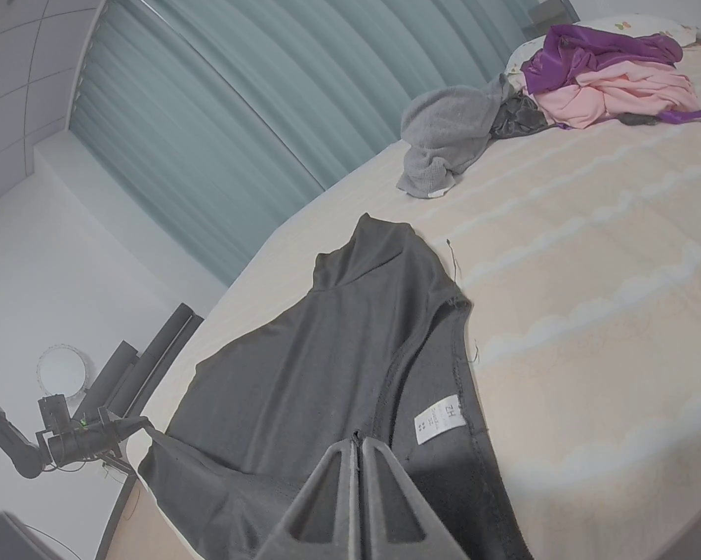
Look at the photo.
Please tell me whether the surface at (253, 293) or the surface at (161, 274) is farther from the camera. The farther one is the surface at (161, 274).
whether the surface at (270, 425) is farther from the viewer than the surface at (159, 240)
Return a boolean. false
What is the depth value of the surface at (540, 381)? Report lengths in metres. Somewhere near 0.109 meters.
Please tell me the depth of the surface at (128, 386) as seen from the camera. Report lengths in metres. The surface at (128, 386) sits about 1.561 meters away.
